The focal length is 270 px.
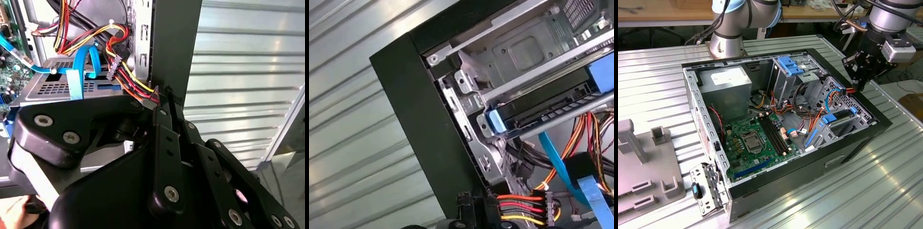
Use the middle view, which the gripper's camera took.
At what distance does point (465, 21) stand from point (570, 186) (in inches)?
5.70

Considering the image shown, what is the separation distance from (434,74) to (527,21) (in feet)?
0.623

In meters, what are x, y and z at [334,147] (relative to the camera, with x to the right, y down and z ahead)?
(-0.196, 0.051, 0.407)

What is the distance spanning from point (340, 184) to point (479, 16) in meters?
0.355

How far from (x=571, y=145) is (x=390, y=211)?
275mm

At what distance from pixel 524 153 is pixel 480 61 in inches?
5.13

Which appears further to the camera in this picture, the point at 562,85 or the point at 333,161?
the point at 333,161

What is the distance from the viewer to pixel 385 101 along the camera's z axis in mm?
381

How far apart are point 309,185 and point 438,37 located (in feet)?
1.222

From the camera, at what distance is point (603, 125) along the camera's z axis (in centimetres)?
29.3

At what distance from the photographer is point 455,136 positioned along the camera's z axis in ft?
0.593

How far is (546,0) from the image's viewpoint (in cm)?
16.7

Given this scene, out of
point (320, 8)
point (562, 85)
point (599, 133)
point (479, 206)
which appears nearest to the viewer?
point (479, 206)

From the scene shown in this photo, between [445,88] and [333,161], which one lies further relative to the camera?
[333,161]

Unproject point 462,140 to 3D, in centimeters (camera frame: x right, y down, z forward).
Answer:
(0.1, 1.8, 18.6)

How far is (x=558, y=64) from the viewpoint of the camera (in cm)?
18.1

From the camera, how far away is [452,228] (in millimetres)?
109

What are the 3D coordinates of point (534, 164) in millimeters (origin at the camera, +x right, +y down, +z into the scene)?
(75, 51, 275)

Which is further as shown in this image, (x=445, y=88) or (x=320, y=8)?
(x=320, y=8)

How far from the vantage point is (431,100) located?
0.182m

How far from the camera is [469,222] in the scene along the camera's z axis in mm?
115

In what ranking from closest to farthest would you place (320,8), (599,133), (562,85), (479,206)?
(479,206) → (562,85) → (599,133) → (320,8)

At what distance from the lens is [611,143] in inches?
12.42
